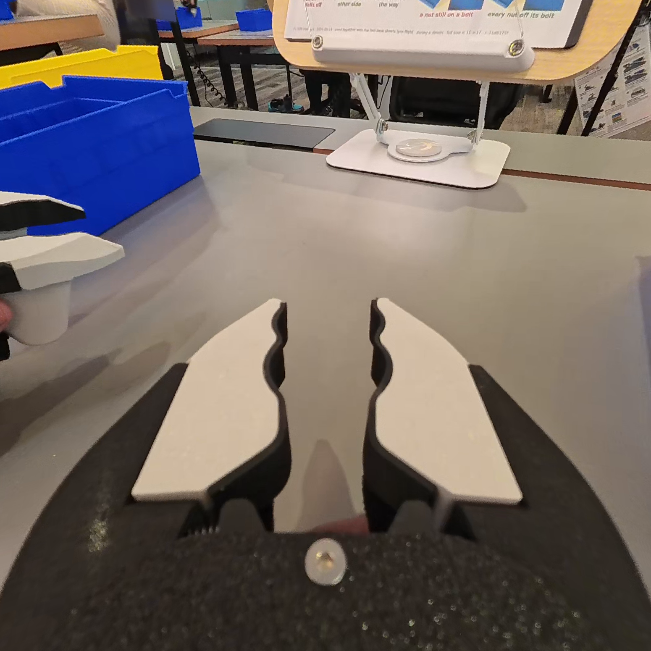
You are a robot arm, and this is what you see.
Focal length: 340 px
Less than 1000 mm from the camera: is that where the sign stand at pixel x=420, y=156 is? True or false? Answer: True.
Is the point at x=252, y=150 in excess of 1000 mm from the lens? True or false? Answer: False.
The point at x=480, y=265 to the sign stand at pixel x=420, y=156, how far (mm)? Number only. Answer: 234
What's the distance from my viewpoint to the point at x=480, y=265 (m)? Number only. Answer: 0.294
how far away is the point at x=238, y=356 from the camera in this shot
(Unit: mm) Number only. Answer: 95
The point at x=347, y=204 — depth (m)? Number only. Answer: 0.385
